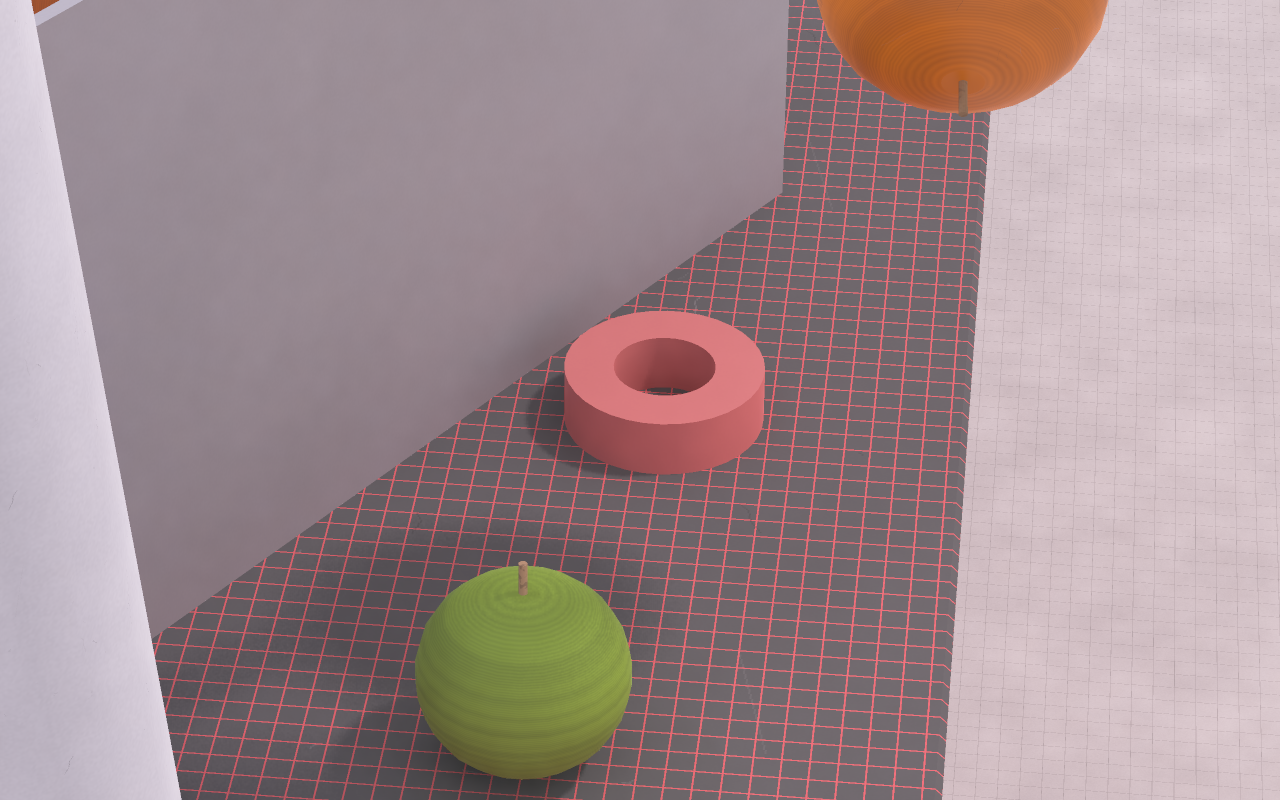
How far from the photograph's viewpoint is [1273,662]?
2.38 meters

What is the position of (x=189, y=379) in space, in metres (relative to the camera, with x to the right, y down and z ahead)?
(-0.129, -0.006, 1.277)

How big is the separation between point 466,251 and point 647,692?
162 millimetres

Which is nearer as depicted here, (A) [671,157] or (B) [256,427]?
(B) [256,427]

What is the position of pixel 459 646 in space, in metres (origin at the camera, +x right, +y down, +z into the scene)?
(-0.050, 0.068, 1.230)

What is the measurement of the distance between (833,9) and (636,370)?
0.772 feet

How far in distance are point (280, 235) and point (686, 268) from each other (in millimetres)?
223

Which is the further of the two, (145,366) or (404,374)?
(404,374)

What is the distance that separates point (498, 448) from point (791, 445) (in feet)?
0.30

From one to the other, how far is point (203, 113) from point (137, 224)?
0.04 metres

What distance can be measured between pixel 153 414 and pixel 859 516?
228 millimetres

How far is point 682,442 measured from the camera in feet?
4.51

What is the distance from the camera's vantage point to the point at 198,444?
129.3 centimetres

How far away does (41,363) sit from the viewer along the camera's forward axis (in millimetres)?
654

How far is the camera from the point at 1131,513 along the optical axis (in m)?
2.49

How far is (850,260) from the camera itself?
1.48 m

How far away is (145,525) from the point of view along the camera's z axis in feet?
4.22

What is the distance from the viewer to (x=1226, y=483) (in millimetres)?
2515

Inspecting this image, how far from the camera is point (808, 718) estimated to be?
1282 millimetres

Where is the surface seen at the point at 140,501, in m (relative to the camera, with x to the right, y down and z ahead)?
(-0.144, 0.029, 1.280)
